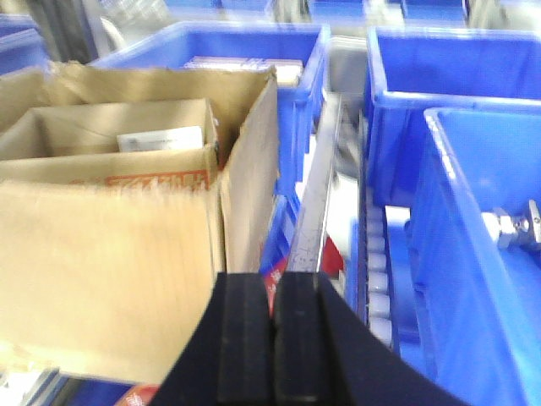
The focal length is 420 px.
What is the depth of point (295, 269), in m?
0.453
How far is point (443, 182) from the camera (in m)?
0.378
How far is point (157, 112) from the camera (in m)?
0.476
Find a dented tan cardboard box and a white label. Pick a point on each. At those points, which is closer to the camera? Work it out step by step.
Dented tan cardboard box: pixel (107, 270), depth ≈ 28.3 cm
White label: pixel (187, 137), depth ≈ 45.2 cm
Comparison: 28.3 < 45.2
Closer: dented tan cardboard box
